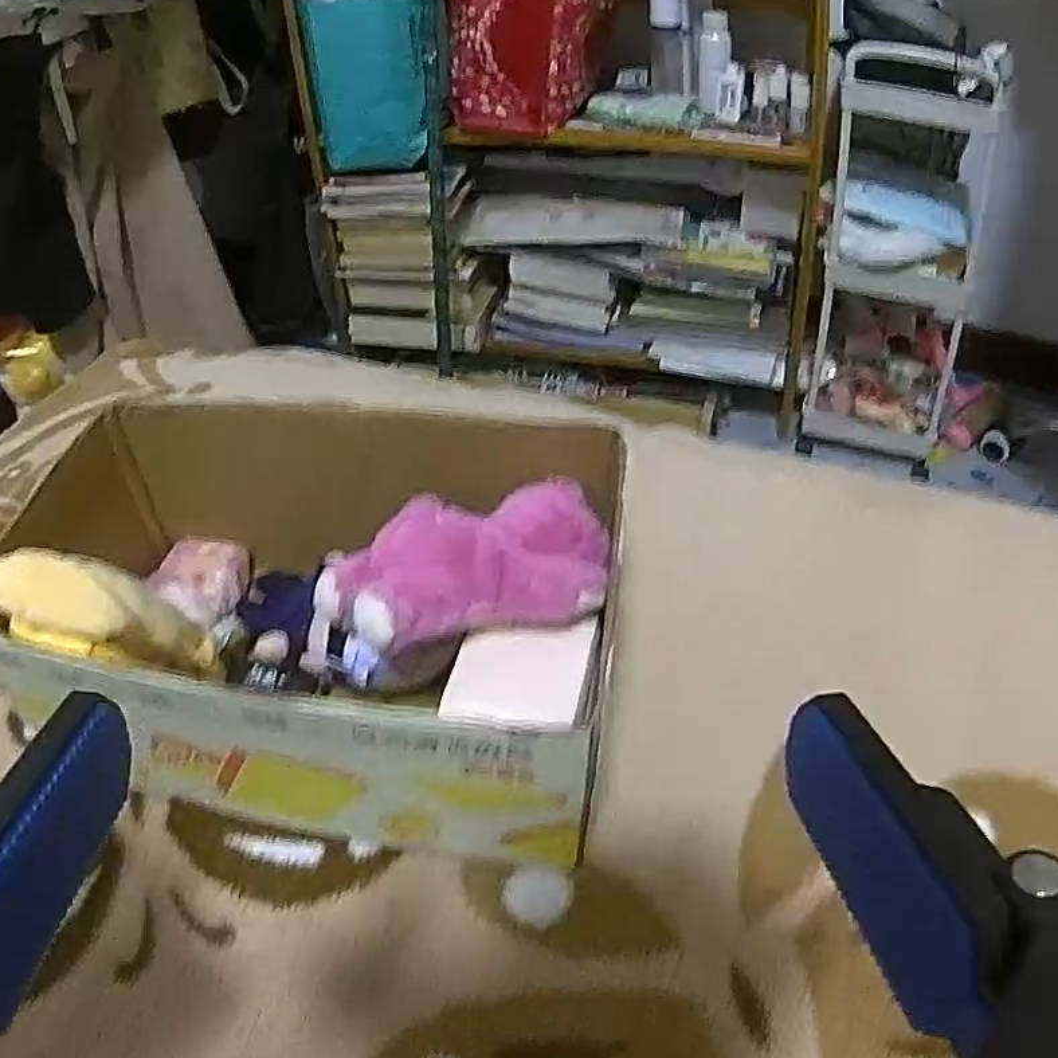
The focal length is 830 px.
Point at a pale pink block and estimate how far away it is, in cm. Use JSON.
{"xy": [524, 673], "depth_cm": 30.3}
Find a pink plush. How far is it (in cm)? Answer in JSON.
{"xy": [490, 559], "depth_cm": 30.6}
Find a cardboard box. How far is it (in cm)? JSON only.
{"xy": [329, 760], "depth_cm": 26.5}
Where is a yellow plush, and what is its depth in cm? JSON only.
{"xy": [74, 606], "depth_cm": 27.1}
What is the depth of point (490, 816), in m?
0.274
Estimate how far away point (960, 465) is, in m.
1.039
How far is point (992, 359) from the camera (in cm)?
118.2
